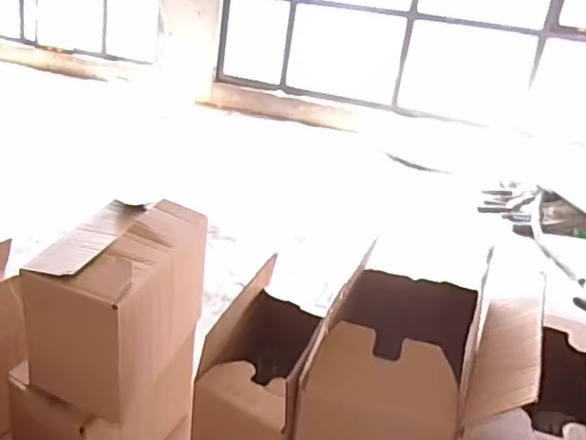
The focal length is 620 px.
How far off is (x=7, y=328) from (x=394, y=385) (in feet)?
1.711

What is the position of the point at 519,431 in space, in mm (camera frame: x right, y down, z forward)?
(184, 174, 546)

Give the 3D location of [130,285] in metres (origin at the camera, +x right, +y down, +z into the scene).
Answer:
(-0.173, 0.069, 0.642)

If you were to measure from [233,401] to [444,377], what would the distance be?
7.72 inches

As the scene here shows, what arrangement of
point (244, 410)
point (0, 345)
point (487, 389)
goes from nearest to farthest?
point (487, 389) < point (244, 410) < point (0, 345)

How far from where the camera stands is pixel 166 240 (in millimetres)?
720

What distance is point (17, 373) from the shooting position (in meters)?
0.724

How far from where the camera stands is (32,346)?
2.287 feet

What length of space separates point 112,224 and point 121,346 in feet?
0.615

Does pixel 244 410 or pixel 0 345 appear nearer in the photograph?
pixel 244 410

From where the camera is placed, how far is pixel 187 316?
0.823 metres

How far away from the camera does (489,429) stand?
551 millimetres

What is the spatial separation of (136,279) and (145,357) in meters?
0.117

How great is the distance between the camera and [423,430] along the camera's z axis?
1.869ft

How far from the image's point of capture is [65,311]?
64.1 centimetres

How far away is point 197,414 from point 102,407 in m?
0.122

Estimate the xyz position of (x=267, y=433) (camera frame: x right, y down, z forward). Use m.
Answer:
(-0.026, 0.198, 0.588)

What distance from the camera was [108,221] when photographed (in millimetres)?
768

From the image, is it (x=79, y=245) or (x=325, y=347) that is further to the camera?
(x=79, y=245)

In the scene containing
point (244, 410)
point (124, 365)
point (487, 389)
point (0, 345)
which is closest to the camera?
point (487, 389)

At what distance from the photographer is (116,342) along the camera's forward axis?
63.2cm

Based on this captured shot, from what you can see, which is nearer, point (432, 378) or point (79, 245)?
point (432, 378)

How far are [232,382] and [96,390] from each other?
166mm
